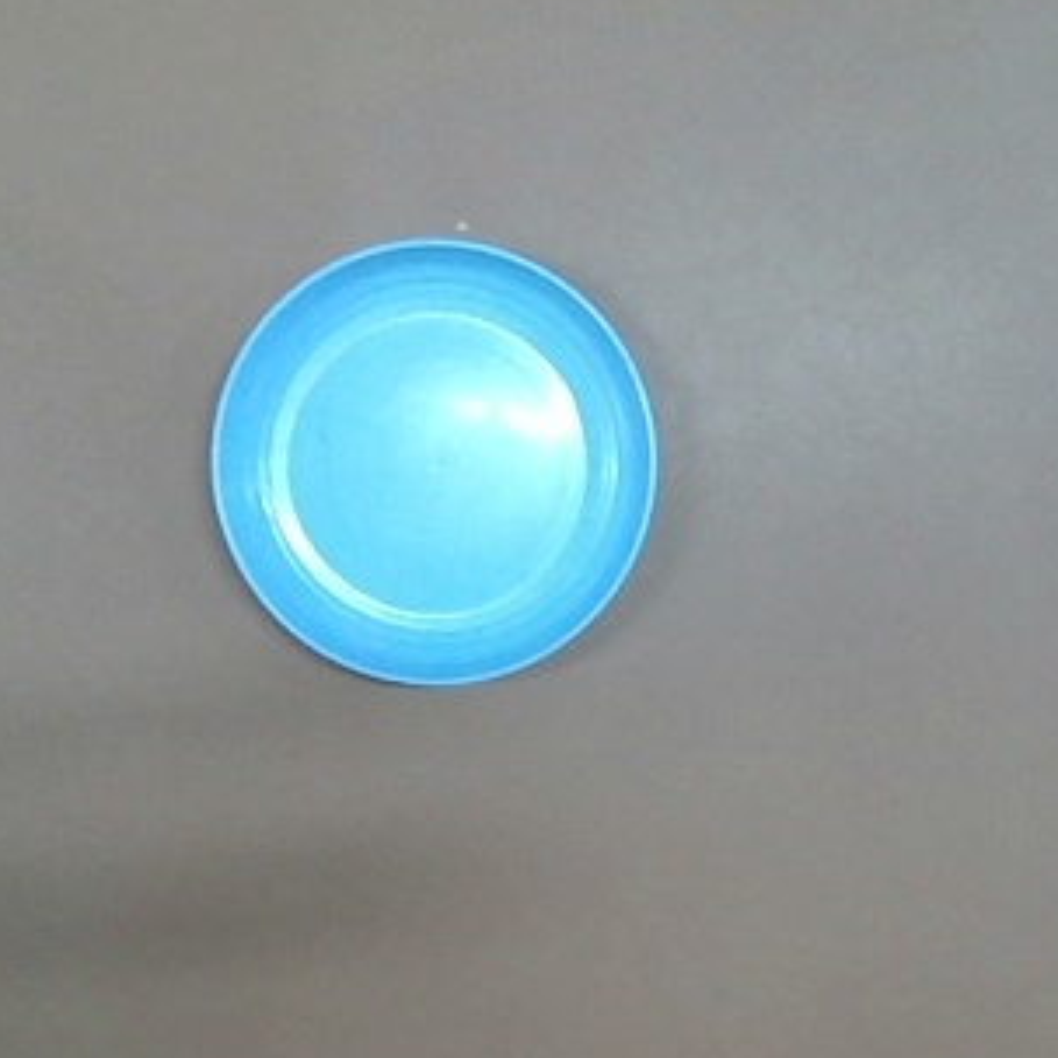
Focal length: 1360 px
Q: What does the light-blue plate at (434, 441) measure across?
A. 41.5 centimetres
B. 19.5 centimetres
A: B
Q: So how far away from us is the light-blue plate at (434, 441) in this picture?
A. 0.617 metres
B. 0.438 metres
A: A
